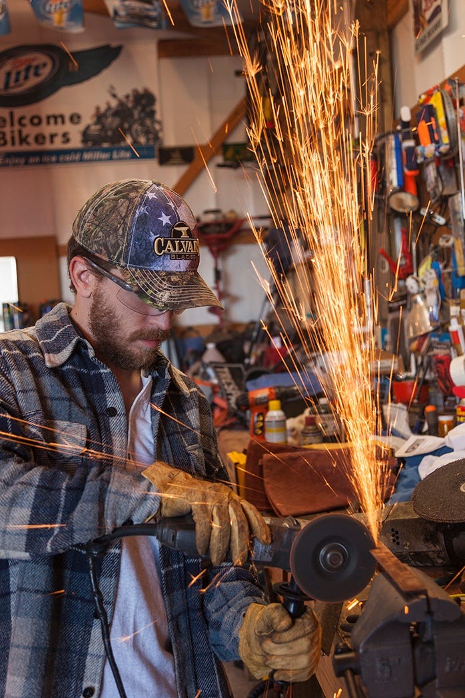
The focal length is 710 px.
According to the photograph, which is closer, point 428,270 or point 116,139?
point 428,270

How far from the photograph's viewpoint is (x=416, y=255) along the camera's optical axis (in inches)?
161

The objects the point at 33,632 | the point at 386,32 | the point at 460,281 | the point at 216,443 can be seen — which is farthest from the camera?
the point at 386,32

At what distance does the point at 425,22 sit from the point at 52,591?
12.2 ft

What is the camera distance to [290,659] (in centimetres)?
156

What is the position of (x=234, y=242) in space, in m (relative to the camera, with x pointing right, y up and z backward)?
(0.03, 1.34, -8.91)

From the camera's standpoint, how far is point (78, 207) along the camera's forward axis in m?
8.80

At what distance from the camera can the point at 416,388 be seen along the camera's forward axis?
3748 millimetres

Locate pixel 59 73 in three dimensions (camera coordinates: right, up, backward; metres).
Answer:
(-2.14, 3.42, -8.80)

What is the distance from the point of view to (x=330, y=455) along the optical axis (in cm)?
305

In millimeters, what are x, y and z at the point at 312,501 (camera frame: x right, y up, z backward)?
(317, -605, -2820)

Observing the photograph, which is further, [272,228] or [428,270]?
[272,228]

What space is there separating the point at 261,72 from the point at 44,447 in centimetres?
597

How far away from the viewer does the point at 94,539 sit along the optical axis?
1.47 metres

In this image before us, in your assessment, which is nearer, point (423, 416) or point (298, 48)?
point (423, 416)

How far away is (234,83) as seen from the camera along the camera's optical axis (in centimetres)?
891

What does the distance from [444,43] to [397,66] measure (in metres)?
0.88

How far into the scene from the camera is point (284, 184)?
6.73 metres

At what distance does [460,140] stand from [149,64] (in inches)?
254

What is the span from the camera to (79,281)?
1.82 m

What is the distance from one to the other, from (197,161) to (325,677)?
762 cm

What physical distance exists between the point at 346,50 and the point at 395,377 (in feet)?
7.52

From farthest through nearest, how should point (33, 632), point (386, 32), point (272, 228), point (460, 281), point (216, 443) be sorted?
point (272, 228), point (386, 32), point (460, 281), point (216, 443), point (33, 632)
